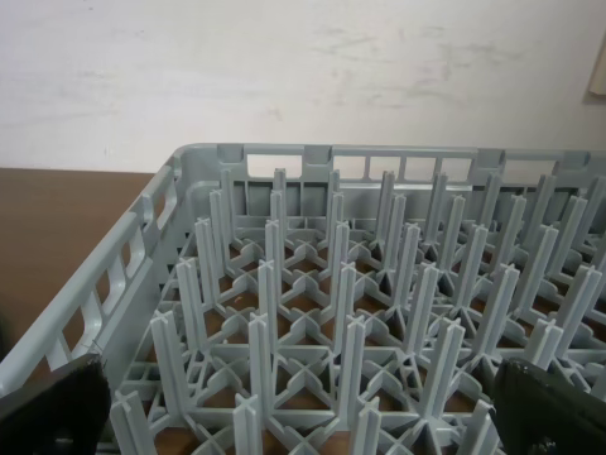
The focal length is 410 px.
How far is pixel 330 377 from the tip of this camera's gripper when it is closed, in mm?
201

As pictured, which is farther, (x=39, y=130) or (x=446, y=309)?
(x=39, y=130)

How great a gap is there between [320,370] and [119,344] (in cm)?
13.8

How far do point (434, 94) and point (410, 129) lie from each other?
5.6cm

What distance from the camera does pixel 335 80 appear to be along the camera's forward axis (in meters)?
0.55

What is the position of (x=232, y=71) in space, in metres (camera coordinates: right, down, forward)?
(-0.096, -0.213, 0.557)

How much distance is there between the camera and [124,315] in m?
0.28

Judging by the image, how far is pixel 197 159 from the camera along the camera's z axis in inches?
17.47

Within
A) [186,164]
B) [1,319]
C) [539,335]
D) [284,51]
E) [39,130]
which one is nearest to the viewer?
[539,335]

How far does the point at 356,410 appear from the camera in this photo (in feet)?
0.83

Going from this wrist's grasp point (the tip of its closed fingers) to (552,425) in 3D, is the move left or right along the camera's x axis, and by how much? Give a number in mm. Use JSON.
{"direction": "right", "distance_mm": 46}

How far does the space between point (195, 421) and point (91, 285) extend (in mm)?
105

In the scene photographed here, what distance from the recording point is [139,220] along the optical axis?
316mm

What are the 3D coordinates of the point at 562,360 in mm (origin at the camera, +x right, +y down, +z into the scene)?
(192, 99, 301)

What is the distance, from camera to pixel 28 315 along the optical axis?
35.3 cm

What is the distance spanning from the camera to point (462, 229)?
0.45 m

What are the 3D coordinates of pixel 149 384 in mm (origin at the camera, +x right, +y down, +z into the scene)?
(-104, 106, 275)

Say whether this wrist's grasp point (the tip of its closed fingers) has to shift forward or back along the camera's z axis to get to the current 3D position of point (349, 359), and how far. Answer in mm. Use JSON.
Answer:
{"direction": "forward", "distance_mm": 134}

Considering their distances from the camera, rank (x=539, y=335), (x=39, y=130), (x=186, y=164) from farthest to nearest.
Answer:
(x=39, y=130) → (x=186, y=164) → (x=539, y=335)

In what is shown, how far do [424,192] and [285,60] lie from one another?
25.9cm

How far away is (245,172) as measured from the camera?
0.46 metres

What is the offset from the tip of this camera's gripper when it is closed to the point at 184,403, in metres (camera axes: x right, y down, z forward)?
(-0.074, 0.076, 0.161)

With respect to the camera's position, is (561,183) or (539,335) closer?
(539,335)

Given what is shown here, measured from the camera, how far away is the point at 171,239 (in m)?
0.38

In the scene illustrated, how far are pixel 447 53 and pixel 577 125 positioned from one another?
21.3cm

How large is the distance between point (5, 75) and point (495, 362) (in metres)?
0.71

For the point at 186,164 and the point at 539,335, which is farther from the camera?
the point at 186,164
